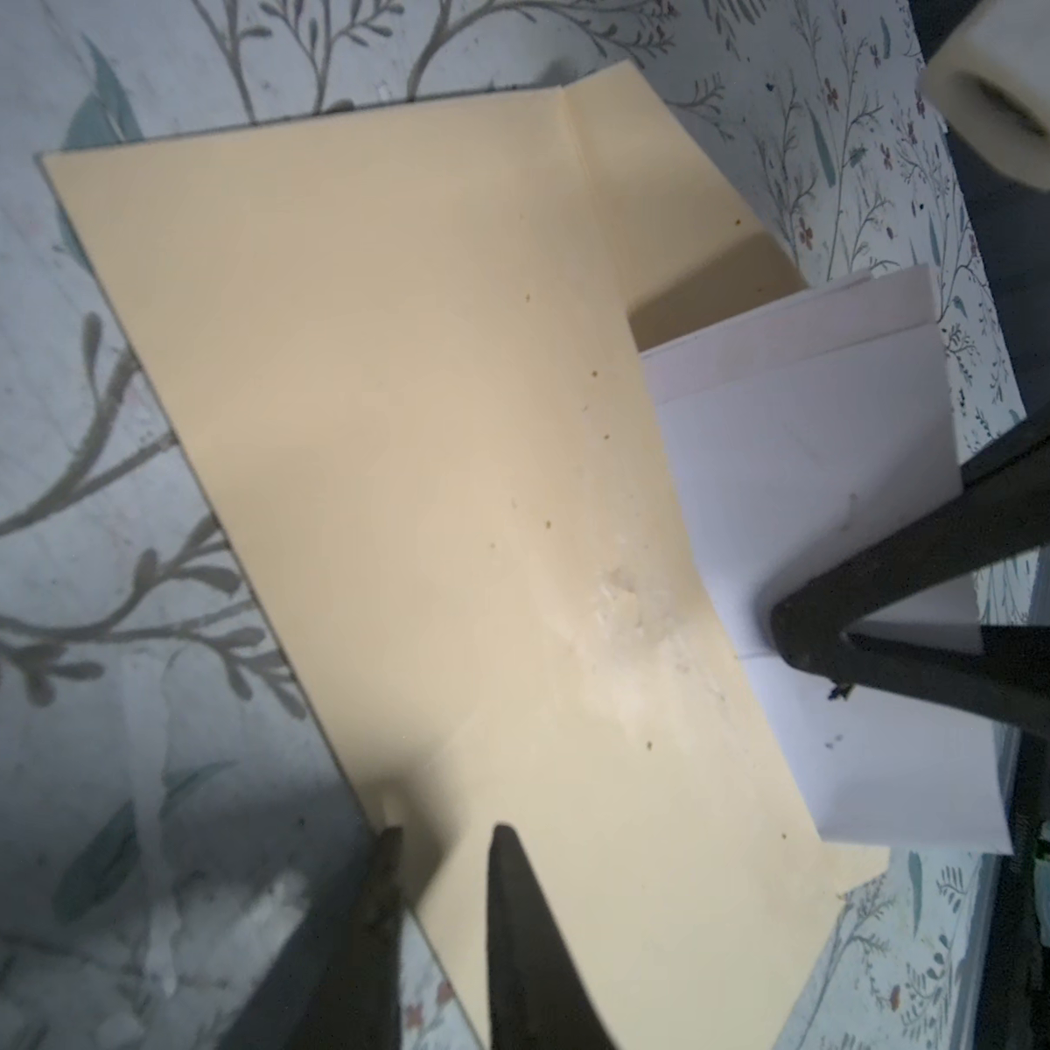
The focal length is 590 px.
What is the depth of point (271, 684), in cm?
9.0
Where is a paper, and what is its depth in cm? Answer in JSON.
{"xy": [384, 286], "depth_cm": 10.6}
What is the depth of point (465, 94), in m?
0.13
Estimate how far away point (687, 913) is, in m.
0.14
